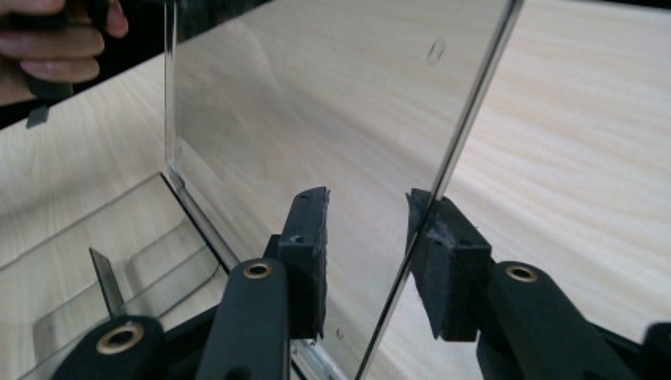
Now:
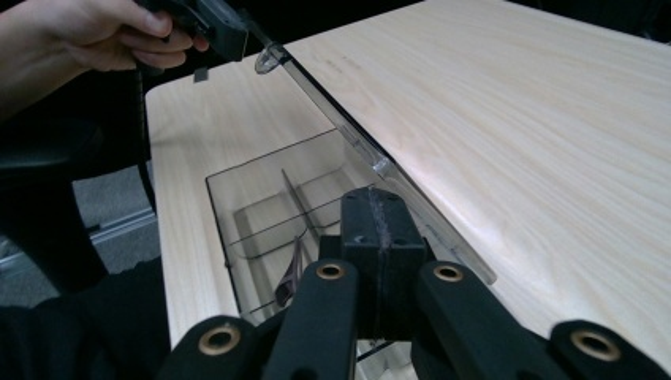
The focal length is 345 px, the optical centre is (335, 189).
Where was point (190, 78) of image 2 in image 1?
[24, 123]
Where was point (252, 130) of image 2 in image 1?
[88, 183]
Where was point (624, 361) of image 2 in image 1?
on the gripper
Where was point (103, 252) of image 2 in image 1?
hidden
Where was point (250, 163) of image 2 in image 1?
[32, 253]
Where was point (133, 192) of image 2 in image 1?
hidden
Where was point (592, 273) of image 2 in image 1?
hidden
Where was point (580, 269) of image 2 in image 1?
hidden
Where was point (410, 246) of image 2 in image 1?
on the gripper
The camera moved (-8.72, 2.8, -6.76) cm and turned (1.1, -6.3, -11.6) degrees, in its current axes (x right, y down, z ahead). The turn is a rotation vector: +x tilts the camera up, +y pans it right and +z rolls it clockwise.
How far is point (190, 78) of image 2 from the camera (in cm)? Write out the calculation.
Match in image 1: (24, 123)
Lens distortion: small
With the camera's turn undone = (24, 123) rotated by (-1.1, 6.3, 11.6) degrees = (104, 83)
Shift in x = 104 - 190 = -86 px
Pixels from centre = 104 - 335 = -231 px
Depth = (focal length * move right - pixels from centre * move ahead) / shift = (345 * (-8.72) - (-231) * (-6.76)) / (-86) = (-3008.4 - 1561.56) / (-86) = -4569.96 / (-86) = 53.1 cm
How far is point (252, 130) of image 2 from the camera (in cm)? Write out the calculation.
Match in image 1: (88, 183)
Lens distortion: small
With the camera's turn undone = (88, 183) rotated by (-1.1, 6.3, 11.6) degrees = (146, 147)
Shift in x = 146 - 252 = -106 px
Pixels from centre = 146 - 335 = -189 px
Depth = (focal length * move right - pixels from centre * move ahead) / shift = (345 * (-8.72) - (-189) * (-6.76)) / (-106) = (-3008.4 - 1277.64) / (-106) = -4286.04 / (-106) = 40.4 cm
